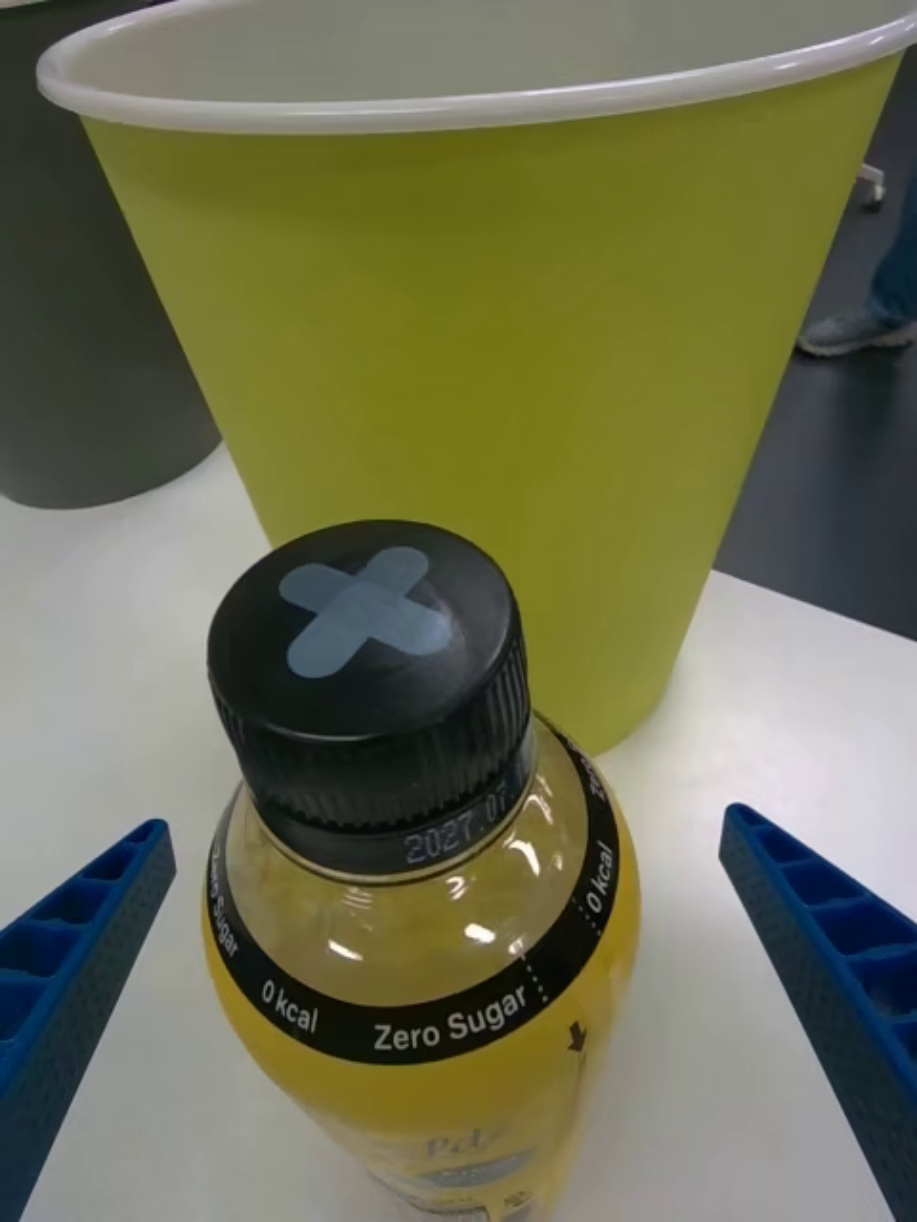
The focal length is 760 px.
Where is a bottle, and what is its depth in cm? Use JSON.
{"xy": [421, 909], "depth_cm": 8.2}
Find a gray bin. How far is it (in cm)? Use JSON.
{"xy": [90, 379], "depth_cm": 38.7}
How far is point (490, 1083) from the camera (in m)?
0.09
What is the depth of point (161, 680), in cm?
34.3
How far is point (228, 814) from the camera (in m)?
0.10
